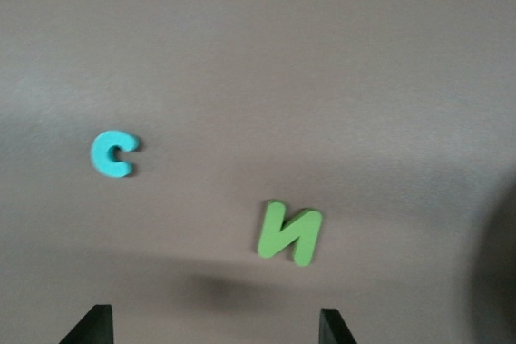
Question: Would the gripper still be short of the green letter after advancing 1.7 cm in the direction it points?
[1] No
[2] Yes
Answer: 2

Question: What's the lateral misalignment of the green letter relative to the jaws?
[1] right: 4 cm
[2] left: 4 cm
Answer: 1

Question: How far above or below the gripper's pointing line is the green letter in the wrist camera image?
[1] down: 4 cm
[2] up: 4 cm
Answer: 2

